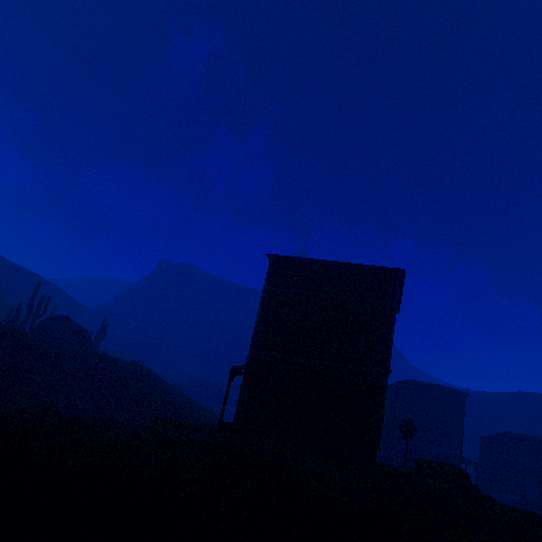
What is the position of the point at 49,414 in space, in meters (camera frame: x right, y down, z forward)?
(-9.84, 6.48, 20.72)

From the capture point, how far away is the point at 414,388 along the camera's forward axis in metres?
48.0

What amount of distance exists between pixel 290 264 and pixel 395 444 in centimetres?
3008

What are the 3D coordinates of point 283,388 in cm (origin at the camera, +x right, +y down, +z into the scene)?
(71, 656, 2415)

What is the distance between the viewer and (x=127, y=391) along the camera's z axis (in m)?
37.6

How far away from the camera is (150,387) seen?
40188 millimetres

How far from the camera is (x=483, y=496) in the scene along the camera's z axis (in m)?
21.1

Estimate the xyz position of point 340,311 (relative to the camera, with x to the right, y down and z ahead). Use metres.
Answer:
(4.08, 2.38, 25.09)

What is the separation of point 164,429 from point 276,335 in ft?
27.4

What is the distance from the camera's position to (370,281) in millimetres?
25350

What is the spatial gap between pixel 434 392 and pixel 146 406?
31.1 meters

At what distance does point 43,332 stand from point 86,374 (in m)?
9.84

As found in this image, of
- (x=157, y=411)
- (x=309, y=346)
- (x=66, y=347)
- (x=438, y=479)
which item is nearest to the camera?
(x=438, y=479)

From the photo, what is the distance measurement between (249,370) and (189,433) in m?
4.85

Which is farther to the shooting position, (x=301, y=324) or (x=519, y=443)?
(x=519, y=443)

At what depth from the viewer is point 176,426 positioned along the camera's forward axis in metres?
19.3

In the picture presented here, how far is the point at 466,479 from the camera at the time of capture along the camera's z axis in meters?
21.6

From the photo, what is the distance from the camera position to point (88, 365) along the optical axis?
38.4 meters

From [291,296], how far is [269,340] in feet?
9.54

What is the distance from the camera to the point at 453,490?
18.2 meters

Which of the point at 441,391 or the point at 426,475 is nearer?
the point at 426,475

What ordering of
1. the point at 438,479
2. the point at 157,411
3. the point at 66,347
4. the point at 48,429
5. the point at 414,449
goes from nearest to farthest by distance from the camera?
the point at 48,429
the point at 438,479
the point at 157,411
the point at 66,347
the point at 414,449

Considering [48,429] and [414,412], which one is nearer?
[48,429]
